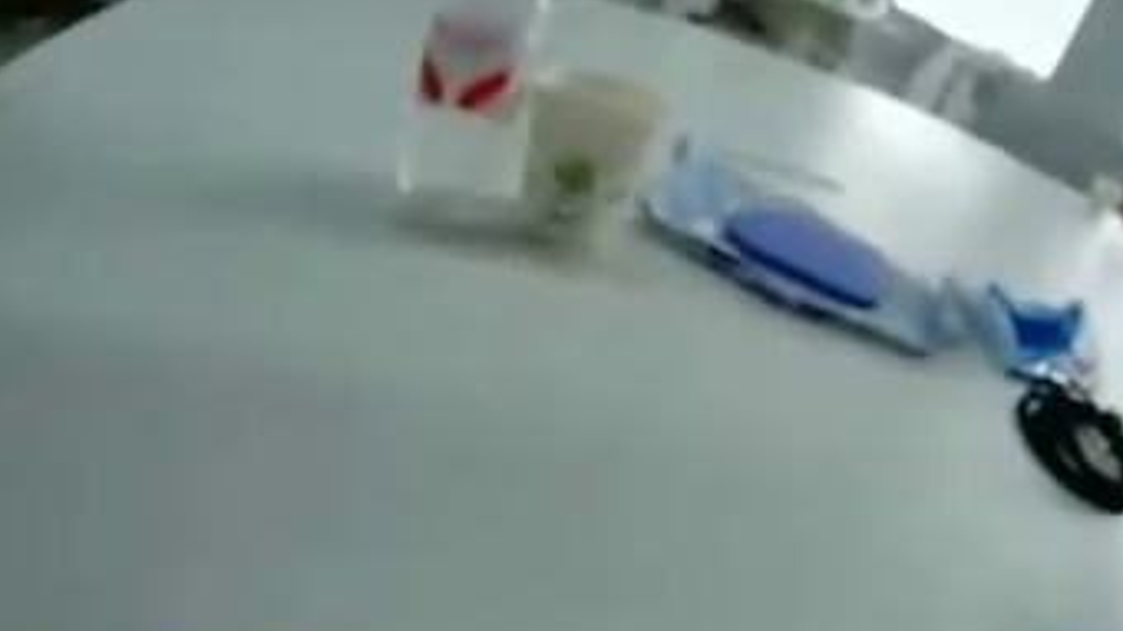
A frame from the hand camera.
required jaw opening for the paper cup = 5.8 cm
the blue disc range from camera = 43.6 cm
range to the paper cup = 31.7 cm
